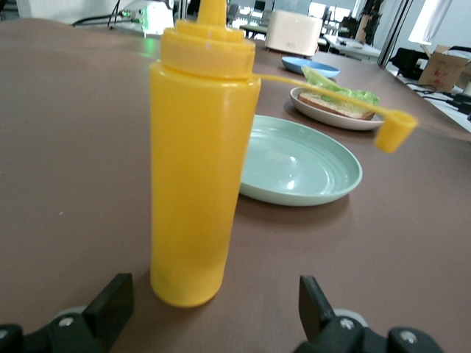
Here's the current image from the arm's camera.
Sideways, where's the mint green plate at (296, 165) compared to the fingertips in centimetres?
I'd say 8.5 cm right.
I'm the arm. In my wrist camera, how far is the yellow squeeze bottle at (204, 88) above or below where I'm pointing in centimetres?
I'd say 9.9 cm up.
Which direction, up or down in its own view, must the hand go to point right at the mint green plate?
Camera frame says up.
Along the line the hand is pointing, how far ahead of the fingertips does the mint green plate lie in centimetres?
18.7 cm more.
